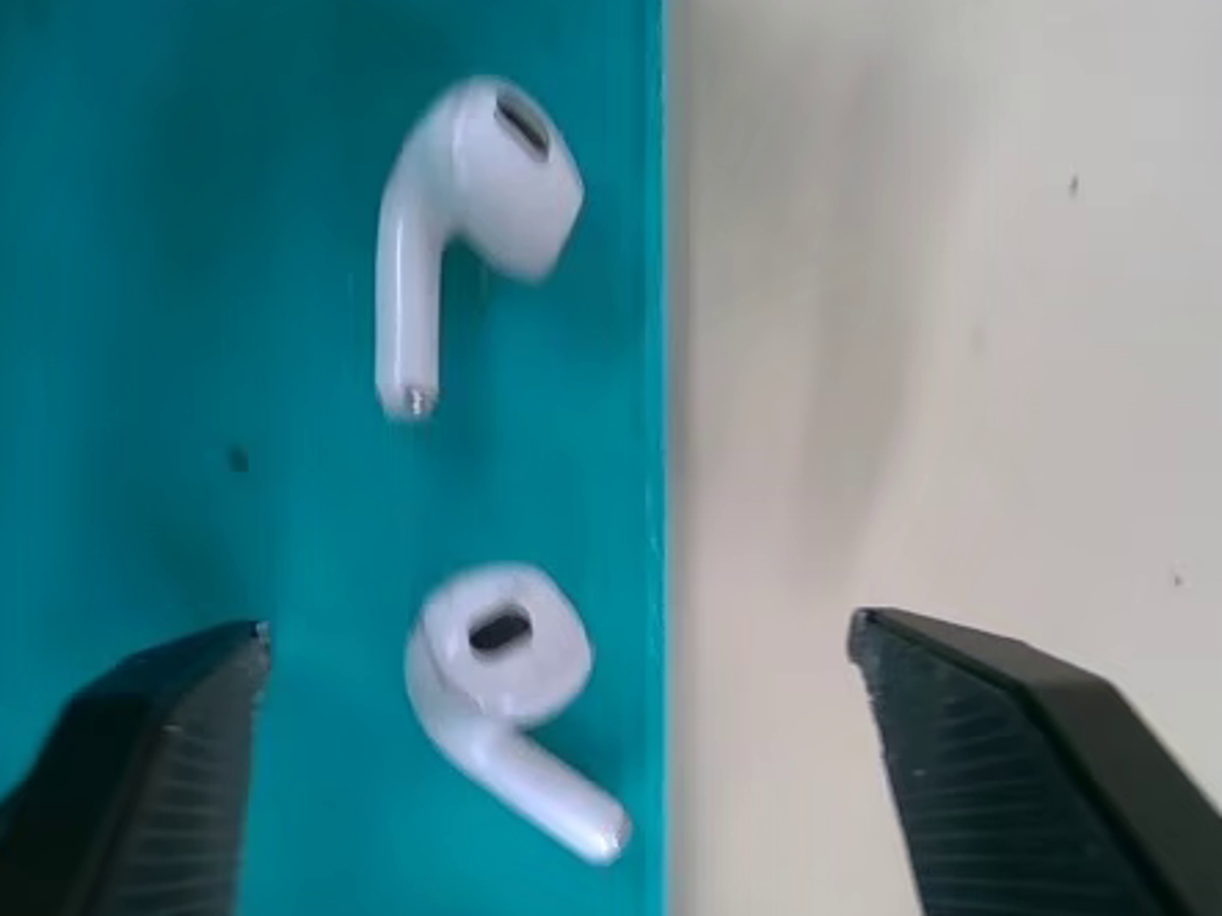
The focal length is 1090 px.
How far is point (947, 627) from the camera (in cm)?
9.7
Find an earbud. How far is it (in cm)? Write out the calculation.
Pixel: (486, 175)
Edges: (376, 322), (547, 120)
Size in the image = sqrt((547 - 376)**2 + (322 - 120)**2) = 265 px
Physical size ~ 2.8 cm
Distance from the camera = focal length * physical size / size in the image = 1090 * 2.8 / 265 = 11.5 cm
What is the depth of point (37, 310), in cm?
11.1
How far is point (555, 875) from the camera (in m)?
0.123
